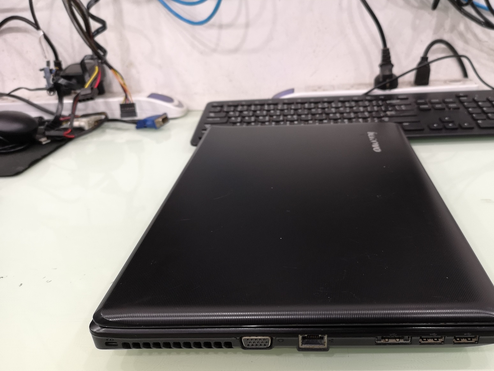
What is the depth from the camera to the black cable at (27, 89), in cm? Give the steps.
Edges: (8, 92), (46, 88)
Actual size parallel to the image plane ≈ 6.0 cm
Size in pixels = √((46 - 8)² + (92 - 88)²) = 38 px
Focal length ≈ 450 px
Distance from the camera = focal length · actual size / size in pixels = 450 · 6.0 / 38 = 71.1 cm
